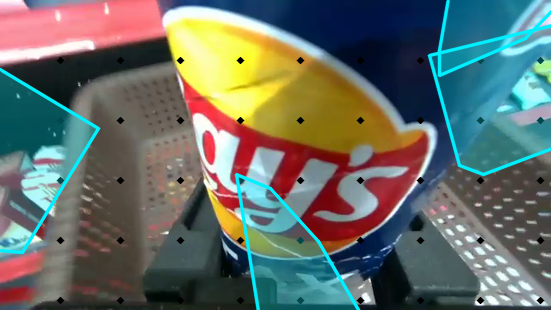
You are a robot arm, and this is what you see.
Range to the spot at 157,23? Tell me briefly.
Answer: From the lens, the spot at 157,23 is about 30.2cm away.
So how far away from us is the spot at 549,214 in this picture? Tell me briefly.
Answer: The spot at 549,214 is at a depth of 20.8cm.
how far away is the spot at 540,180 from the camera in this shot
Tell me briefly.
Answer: The range from the camera to the spot at 540,180 is 20.9cm.
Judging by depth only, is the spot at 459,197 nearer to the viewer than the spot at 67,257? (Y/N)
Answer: N
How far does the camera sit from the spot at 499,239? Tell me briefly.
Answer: In this image, the depth of the spot at 499,239 is roughly 24.3cm.
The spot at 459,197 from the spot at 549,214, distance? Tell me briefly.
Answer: The spot at 549,214 lies at a distance from the spot at 459,197 of about 6.8cm.
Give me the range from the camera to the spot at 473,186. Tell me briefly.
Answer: Relative to the camera, the spot at 473,186 sits at a depth of 25.7cm.
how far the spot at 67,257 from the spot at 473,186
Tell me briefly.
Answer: Going straight from the spot at 67,257 to the spot at 473,186 covers 32.3cm.
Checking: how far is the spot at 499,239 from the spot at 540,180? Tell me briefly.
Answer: distance from the spot at 499,239 to the spot at 540,180 is roughly 6.4cm
